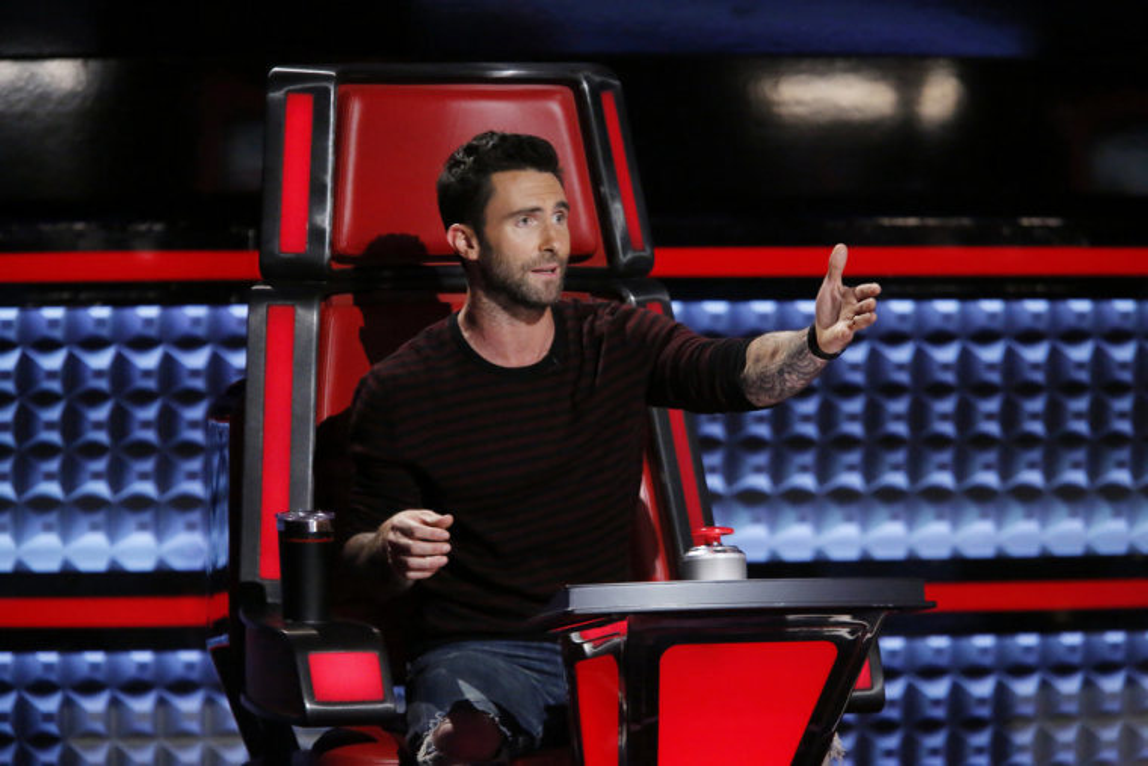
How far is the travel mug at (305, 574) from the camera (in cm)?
888.0
